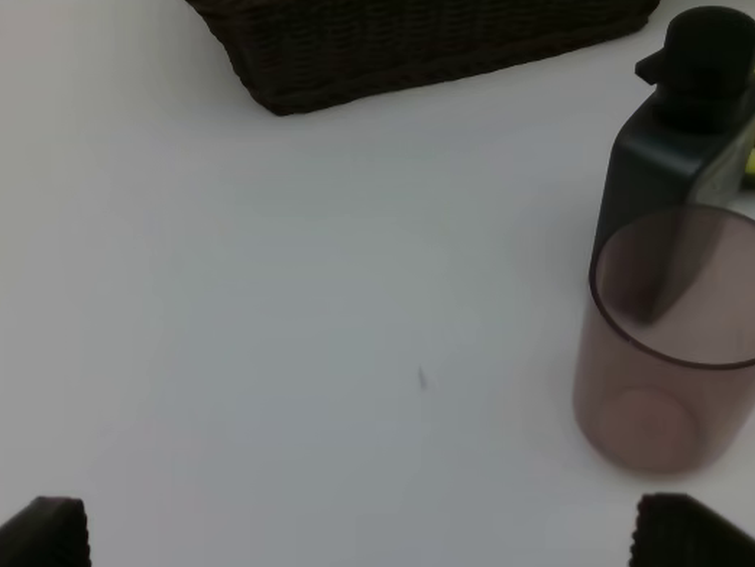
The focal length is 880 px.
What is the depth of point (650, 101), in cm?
35.7
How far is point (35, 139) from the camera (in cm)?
50.7
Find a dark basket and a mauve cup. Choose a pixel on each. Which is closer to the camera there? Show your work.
Dark basket: pixel (320, 33), depth ≈ 46.3 cm
Mauve cup: pixel (686, 330), depth ≈ 36.3 cm
Compare the depths: 36.3 < 46.3
Closer: mauve cup
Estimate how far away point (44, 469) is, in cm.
38.4
